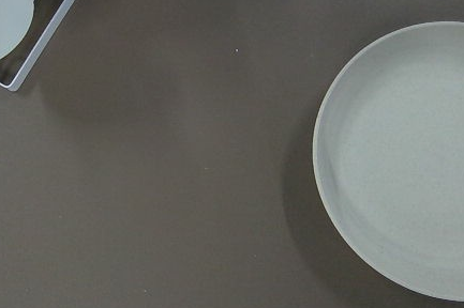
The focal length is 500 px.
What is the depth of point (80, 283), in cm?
38.9
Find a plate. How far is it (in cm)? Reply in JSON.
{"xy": [408, 149], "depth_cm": 37.9}
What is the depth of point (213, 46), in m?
0.410
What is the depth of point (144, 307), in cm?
38.1
